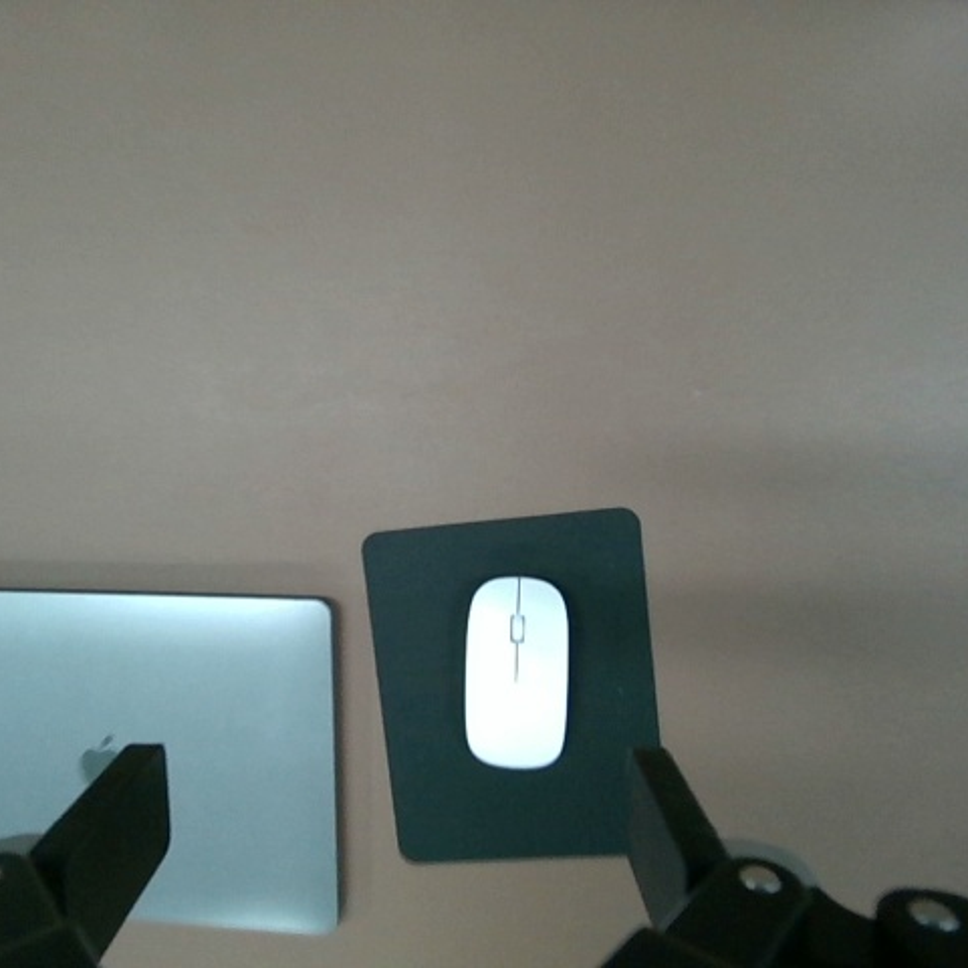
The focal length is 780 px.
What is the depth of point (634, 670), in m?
0.454
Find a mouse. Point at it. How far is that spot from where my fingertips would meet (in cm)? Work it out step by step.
Where the fingertips would meet: at (396, 788), depth ≈ 16.4 cm
Mouse: at (517, 620), depth ≈ 44.2 cm
Forward = object depth - fingertip depth = 44.2 - 16.4 = 27.8 cm
Right of the fingertips ≈ 5.1 cm
Down from the fingertips ≈ 1.0 cm
Total distance = √(forward² + right² + down²) = √(27.8² + 5.1² + 1.0²) = 28.3 cm
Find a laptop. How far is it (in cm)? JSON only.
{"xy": [11, 690], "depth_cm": 49.4}
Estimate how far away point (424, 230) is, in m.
0.448
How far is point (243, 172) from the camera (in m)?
0.457
